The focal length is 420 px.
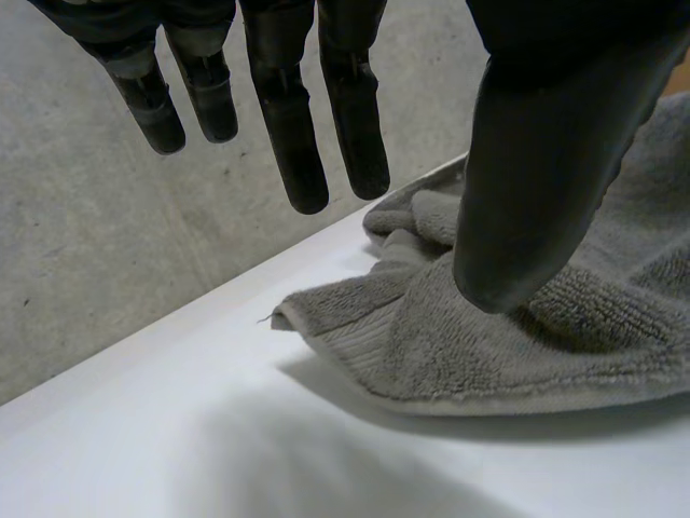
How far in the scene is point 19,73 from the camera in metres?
0.510

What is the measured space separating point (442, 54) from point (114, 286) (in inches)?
30.96

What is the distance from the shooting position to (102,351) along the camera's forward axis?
56.3 cm

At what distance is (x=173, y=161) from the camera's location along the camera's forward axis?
0.611 meters

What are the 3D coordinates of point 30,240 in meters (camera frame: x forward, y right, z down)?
(0.520, -0.391, -0.028)

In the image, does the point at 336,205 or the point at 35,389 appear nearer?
the point at 35,389

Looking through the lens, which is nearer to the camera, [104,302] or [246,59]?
[104,302]

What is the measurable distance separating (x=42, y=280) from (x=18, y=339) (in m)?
0.077

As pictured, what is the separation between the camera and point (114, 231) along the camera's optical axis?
1.877 feet

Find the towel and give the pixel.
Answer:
(507, 346)

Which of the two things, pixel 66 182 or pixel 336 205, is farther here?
pixel 336 205

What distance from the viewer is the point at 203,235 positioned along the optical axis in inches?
25.16

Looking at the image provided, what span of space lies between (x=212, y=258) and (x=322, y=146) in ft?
0.911

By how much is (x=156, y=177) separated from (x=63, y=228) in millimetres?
136

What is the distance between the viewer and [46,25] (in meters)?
0.522

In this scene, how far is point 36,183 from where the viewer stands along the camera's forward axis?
0.521 metres

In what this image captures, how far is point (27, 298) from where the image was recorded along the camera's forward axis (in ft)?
1.707

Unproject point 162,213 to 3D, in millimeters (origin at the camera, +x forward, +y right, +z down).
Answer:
(605, -264, -71)
